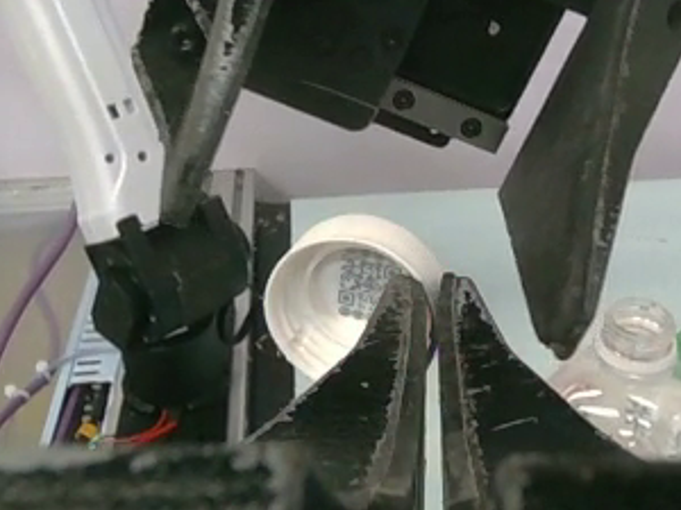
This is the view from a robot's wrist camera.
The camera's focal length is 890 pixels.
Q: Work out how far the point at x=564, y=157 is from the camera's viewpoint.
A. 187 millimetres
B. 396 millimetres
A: A
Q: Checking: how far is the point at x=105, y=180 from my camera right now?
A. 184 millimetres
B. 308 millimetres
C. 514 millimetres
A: C
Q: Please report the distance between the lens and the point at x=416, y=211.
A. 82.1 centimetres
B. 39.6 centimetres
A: A
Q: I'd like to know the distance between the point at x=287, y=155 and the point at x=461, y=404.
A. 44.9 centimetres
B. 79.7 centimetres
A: B
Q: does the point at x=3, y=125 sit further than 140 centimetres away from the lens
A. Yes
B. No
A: B
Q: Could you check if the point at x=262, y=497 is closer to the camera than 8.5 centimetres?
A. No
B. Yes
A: B
